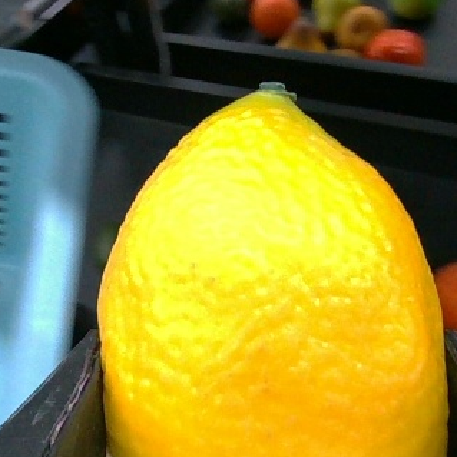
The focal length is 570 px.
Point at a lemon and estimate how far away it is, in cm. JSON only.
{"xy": [271, 314], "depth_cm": 7.6}
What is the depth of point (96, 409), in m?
0.082
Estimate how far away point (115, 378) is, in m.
0.083
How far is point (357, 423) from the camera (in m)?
0.076
